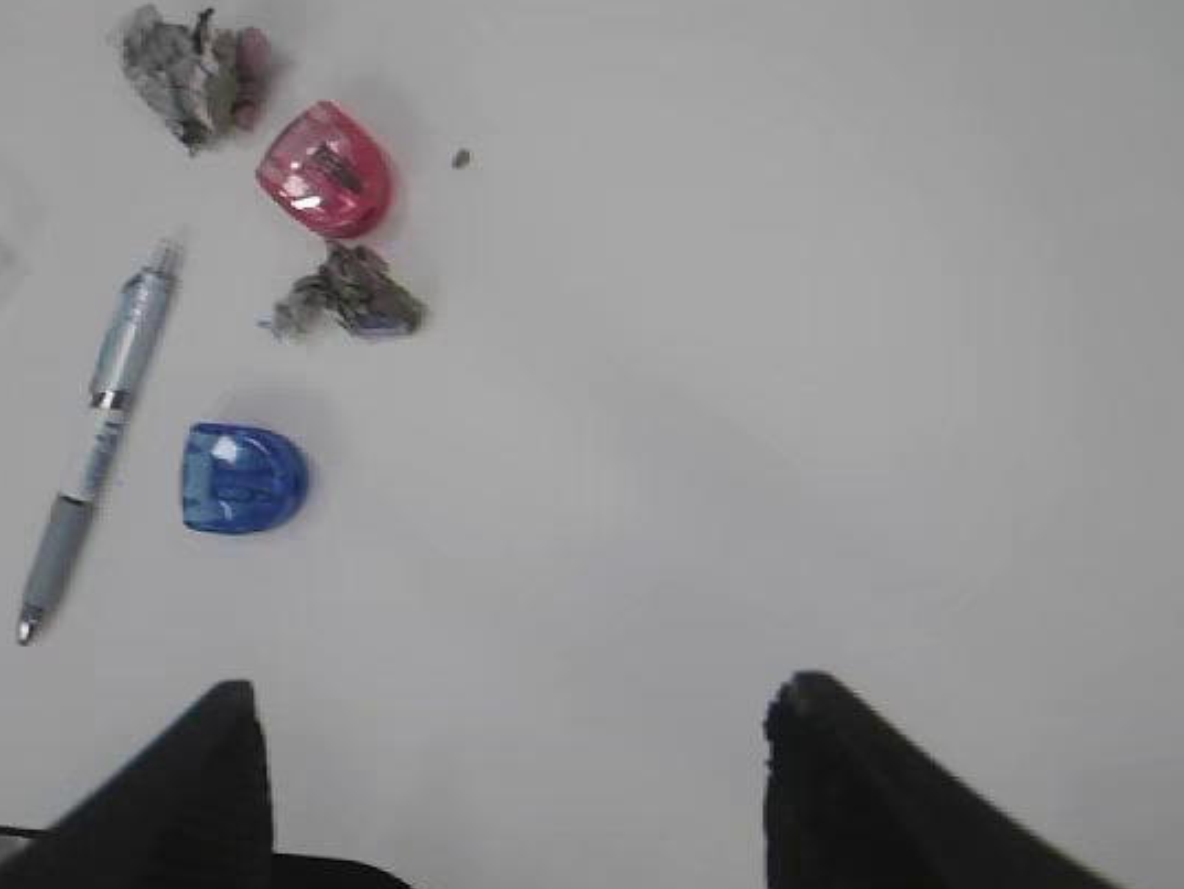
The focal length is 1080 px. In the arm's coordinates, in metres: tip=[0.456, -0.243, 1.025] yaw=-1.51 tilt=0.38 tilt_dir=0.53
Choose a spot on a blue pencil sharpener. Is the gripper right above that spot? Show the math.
Blue pencil sharpener: pixel (241, 473)
Going straight down, the gripper lands at: (627, 495)
Gap right in the image ≈ -0.127 m
Gap up in the image ≈ 0.007 m
Image right, in the arm's axes = (cos(yaw), sin(yaw)) = (cos(-1.51), sin(-1.51)) = (0.061, -0.998)
Image up, in the arm's axes = (-sin(yaw), cos(yaw)) = (0.998, 0.061)
Move = gap right · image right + gap up · image up = -0.127 · (0.061, -0.998) + 0.007 · (0.998, 0.061) = (-0.001, 0.127) m
Target = tip + move = (0.456, -0.243) + (-0.001, 0.127) = (0.455, -0.116) m
Distance to move = √((-0.001)² + 0.127²) = 0.127 m
Lined up (within 0.02 m)? 0.127 ≥ 0.02, so no
